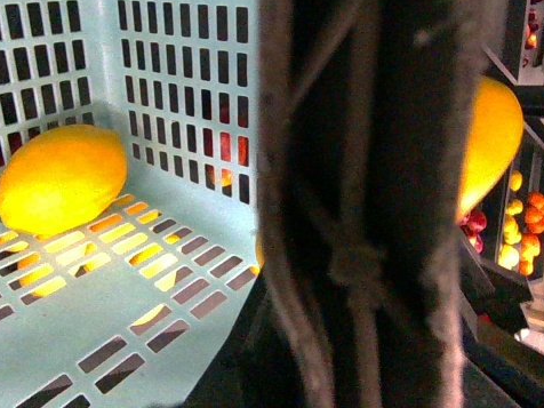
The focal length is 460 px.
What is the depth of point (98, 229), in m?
0.309
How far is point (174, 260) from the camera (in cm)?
28.6
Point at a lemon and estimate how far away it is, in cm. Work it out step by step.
Position in the image: (60, 177)
Endpoints: (41, 134), (78, 226)
Span in pixels = sqrt((78 - 41)^2 + (226 - 134)^2) = 99 px
Actual span ≈ 6.4 cm
Depth = focal length * actual span / span in pixels = 460 * 6.4 / 99 = 29.7 cm
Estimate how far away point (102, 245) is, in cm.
29.4
